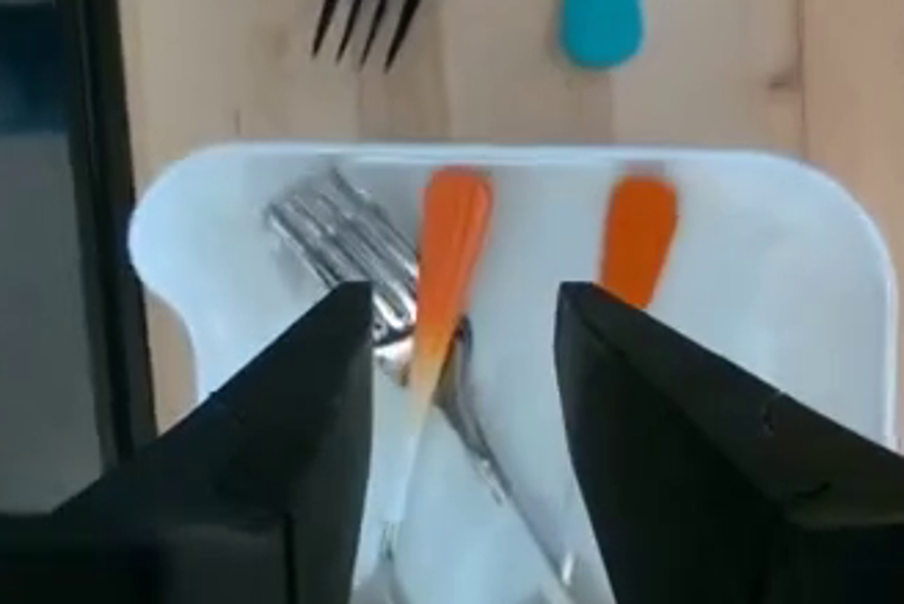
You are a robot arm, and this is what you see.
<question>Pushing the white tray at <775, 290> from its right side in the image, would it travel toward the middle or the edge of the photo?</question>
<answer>The middle</answer>
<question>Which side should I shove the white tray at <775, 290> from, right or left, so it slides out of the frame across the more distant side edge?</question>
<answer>Right</answer>
